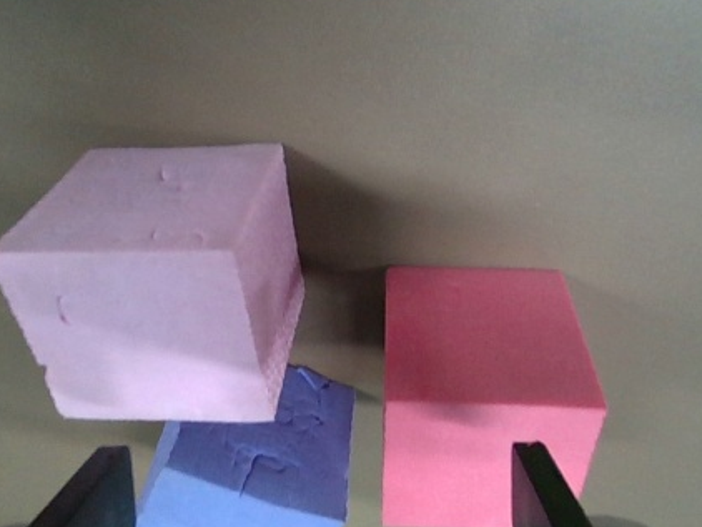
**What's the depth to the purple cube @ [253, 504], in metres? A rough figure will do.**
0.21 metres

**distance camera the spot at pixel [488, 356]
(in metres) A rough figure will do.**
0.18 metres

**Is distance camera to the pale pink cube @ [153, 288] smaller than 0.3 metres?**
yep

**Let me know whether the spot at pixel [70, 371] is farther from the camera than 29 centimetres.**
nope

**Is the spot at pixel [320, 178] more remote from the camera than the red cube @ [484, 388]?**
yep

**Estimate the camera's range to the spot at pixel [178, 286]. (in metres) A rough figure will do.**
0.16 metres

